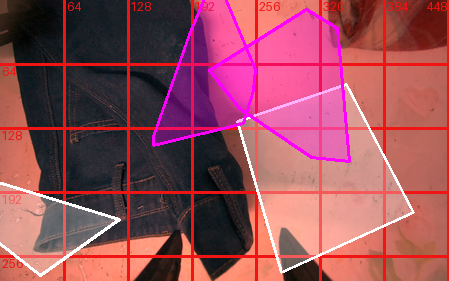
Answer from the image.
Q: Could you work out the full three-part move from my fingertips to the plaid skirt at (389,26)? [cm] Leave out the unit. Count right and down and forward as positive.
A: (17.3, -11.9, 14.0)
